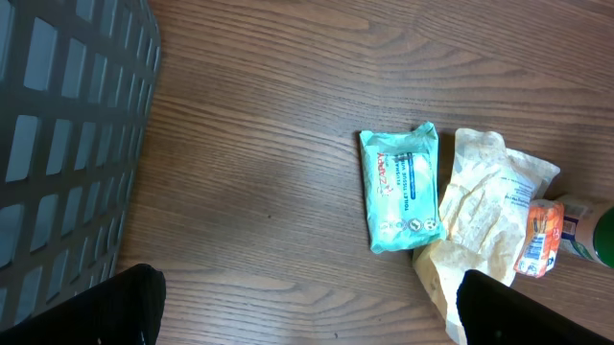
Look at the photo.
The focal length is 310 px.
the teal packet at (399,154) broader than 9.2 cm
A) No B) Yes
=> A
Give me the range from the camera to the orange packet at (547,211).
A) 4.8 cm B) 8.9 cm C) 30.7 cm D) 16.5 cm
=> C
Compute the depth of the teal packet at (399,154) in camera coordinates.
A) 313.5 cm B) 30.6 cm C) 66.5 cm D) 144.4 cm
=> B
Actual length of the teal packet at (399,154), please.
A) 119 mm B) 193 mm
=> A
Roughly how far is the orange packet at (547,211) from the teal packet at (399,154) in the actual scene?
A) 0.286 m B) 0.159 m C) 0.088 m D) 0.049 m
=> B
